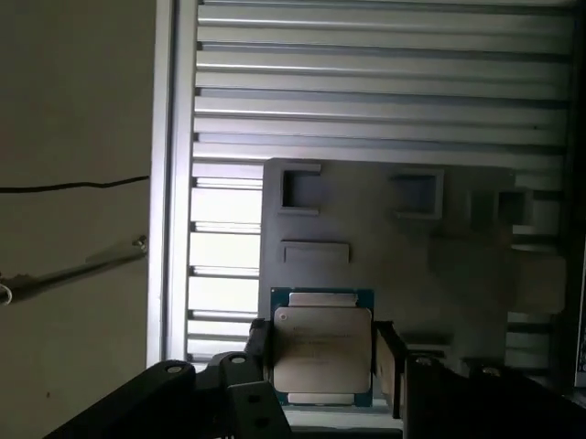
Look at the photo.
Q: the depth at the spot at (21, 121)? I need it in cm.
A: 115.1 cm or so.
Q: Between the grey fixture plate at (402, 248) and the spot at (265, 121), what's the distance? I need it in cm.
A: About 16.3 cm, straight-line.
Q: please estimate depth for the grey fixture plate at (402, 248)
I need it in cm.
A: Roughly 31.3 cm.
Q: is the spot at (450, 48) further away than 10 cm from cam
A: yes
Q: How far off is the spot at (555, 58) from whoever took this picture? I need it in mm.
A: It's about 309 mm away.
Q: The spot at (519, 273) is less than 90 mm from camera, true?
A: no
